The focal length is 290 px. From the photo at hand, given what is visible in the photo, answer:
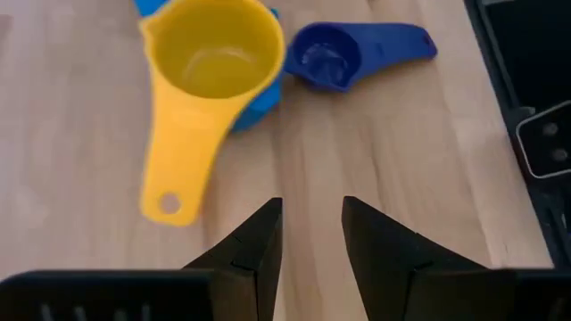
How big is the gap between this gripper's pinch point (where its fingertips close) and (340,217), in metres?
0.085

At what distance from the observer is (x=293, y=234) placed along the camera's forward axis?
0.603ft

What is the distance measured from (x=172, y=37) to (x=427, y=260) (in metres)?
0.175

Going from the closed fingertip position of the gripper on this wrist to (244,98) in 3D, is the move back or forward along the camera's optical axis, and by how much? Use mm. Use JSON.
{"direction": "forward", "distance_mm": 41}

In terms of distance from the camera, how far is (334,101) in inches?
8.47

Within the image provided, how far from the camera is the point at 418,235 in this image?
7.4cm

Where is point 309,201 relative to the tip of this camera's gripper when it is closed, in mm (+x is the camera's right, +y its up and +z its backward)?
(4, -6, -81)

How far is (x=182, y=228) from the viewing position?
17.9 centimetres

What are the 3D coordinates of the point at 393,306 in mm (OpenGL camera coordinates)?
(25, -33, -67)

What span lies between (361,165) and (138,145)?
0.152 metres

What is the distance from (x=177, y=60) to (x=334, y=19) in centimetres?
13.6

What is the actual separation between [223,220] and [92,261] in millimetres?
79

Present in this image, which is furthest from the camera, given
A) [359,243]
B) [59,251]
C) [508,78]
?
[508,78]

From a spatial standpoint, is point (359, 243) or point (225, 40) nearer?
point (359, 243)

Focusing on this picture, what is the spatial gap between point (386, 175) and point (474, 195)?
6.4 cm

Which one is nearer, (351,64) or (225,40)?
(225,40)

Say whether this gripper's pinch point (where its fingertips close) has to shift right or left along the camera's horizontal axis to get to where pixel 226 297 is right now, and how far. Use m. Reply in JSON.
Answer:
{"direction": "left", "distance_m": 0.019}

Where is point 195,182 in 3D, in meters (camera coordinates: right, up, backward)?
(-0.046, -0.010, -0.145)

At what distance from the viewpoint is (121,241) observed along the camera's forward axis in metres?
0.174

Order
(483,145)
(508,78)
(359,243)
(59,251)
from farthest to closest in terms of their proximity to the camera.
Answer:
(508,78), (483,145), (59,251), (359,243)

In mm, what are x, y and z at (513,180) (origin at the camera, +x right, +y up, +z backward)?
(164, -13, -208)

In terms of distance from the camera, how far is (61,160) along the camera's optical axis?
0.608ft

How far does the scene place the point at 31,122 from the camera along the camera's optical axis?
7.53 inches

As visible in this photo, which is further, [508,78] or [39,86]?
[508,78]

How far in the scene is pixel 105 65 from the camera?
209 millimetres

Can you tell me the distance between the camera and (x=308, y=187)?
0.194 metres

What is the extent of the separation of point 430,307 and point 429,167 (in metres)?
0.172
